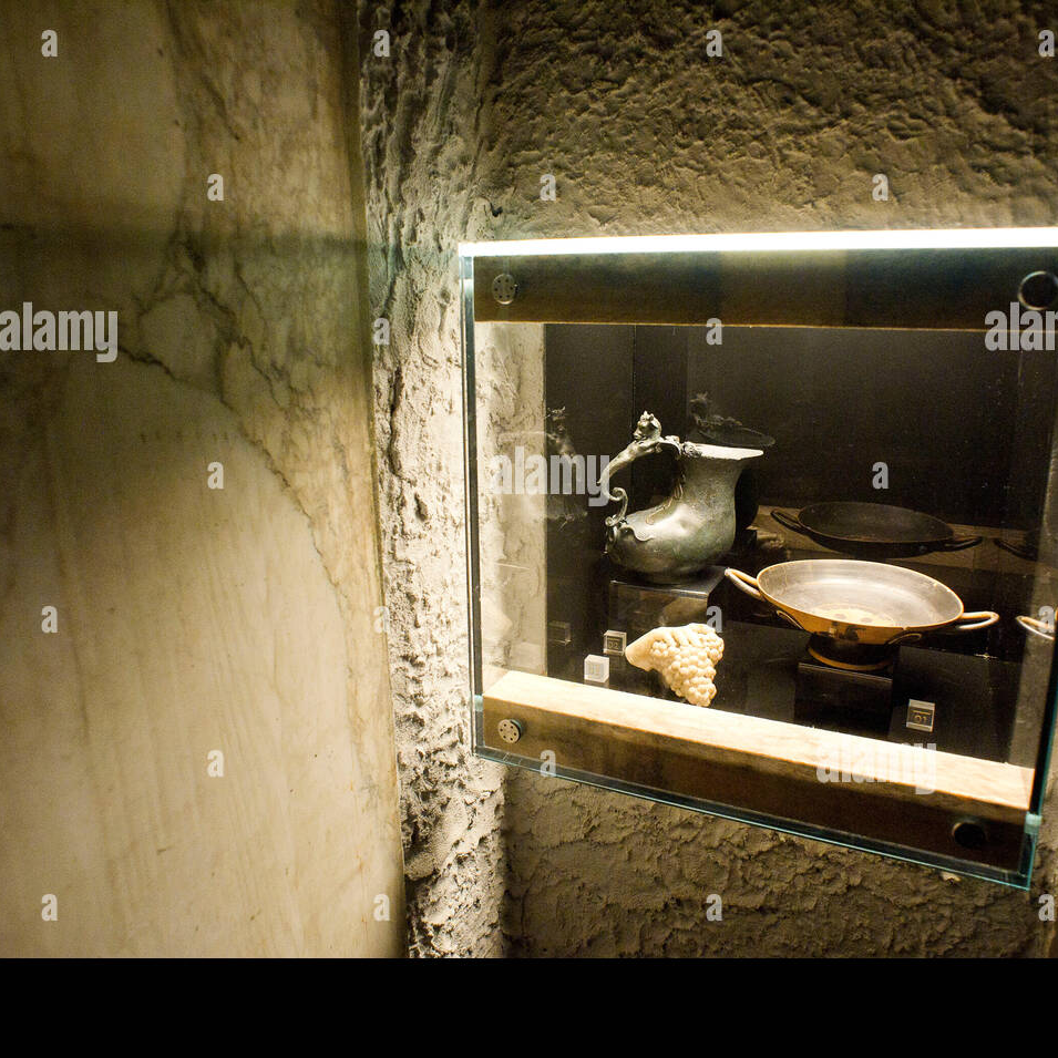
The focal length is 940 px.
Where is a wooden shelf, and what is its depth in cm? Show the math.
Location: (769, 768)
Edge pixels: (483, 707), (1024, 819)
Apparent size = sqrt((1024 - 483)**2 + (819 - 707)**2) = 552 px
Actual size ~ 54.2 cm
Distance from the camera = focal length * actual size / apparent size = 940 * 54.2 / 552 = 92.3 cm
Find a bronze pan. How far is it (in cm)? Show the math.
Location: (861, 599)
Edge pixels: (726, 573), (996, 619)
Apparent size = sqrt((996 - 726)**2 + (619 - 573)**2) = 274 px
Actual size ~ 27.8 cm
Distance from the camera = focal length * actual size / apparent size = 940 * 27.8 / 274 = 95.4 cm
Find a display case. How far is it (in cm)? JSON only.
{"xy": [789, 522], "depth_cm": 97.1}
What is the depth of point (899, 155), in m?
0.824
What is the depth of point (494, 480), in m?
1.039
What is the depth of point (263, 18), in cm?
80.0
